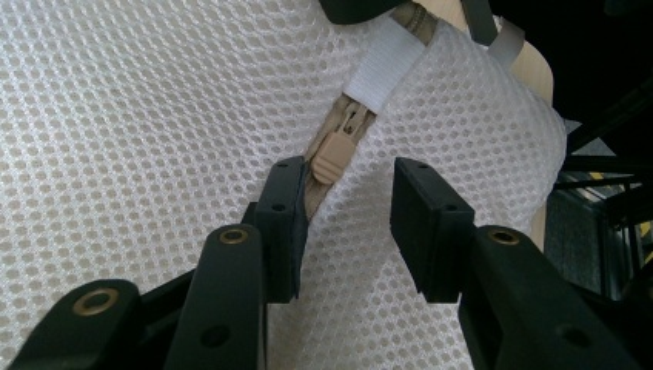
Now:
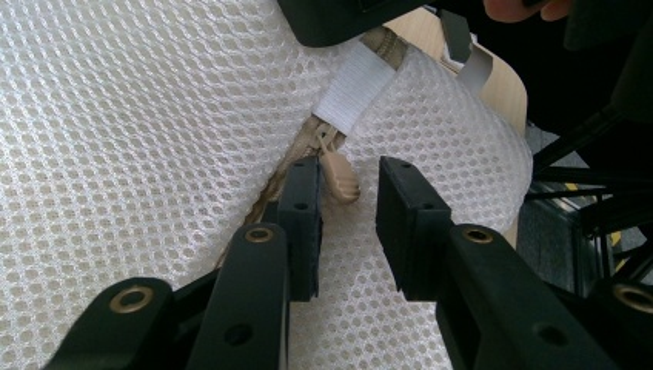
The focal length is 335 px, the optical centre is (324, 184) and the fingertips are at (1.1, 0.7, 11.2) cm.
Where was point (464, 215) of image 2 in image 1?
[496, 192]
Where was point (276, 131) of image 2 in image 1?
[307, 111]
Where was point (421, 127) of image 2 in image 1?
[451, 103]
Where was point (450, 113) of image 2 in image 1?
[481, 88]
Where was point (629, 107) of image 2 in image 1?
out of view
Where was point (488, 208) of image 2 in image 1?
[522, 185]
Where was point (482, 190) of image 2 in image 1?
[515, 166]
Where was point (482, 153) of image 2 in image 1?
[515, 128]
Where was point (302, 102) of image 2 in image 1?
[333, 81]
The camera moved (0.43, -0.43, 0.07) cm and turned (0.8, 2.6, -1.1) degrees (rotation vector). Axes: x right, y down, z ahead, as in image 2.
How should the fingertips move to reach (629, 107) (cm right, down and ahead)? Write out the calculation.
Match in image 1: out of view, so can't triangulate
Depth by eye ~ 12.5 cm
Right of the camera = (x - centre x) * depth / focal length = (629 - 324) * 12.5 / 335 = 11.4 cm
Down from the camera = (y - centre y) * depth / focal length = (107 - 184) * 12.5 / 335 = -2.9 cm
Offset = (right, down, depth) - fingertips = (11.4, -2.9, 12.5) - (1.1, 0.7, 11.2) = (10.3, -3.6, 1.3) cm
Between the fingers? no
